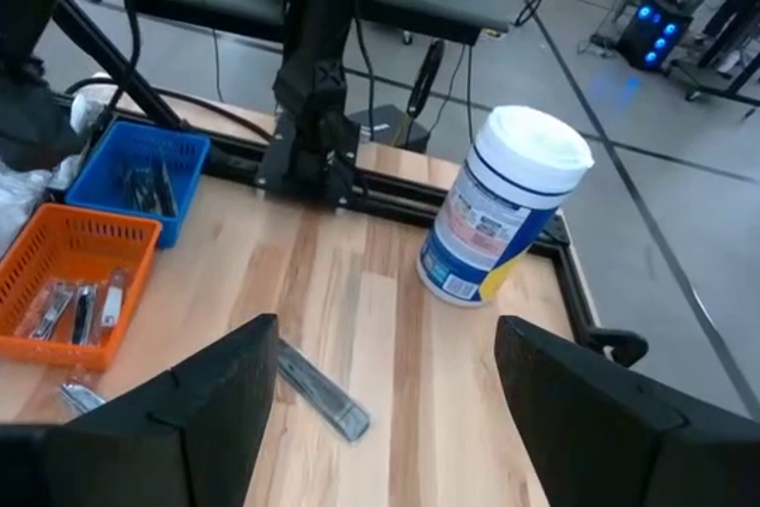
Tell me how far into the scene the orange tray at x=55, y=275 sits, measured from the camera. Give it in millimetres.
The depth is 447 mm.
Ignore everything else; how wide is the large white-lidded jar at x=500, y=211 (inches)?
Around 4.0 in across.
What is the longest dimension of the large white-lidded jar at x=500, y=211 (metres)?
Looks like 0.223 m.
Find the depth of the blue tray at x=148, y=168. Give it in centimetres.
It's 55.9 cm away.
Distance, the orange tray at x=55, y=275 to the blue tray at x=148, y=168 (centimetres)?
Just about 17.4 cm.
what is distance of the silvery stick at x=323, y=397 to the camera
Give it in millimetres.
427 mm, roughly.
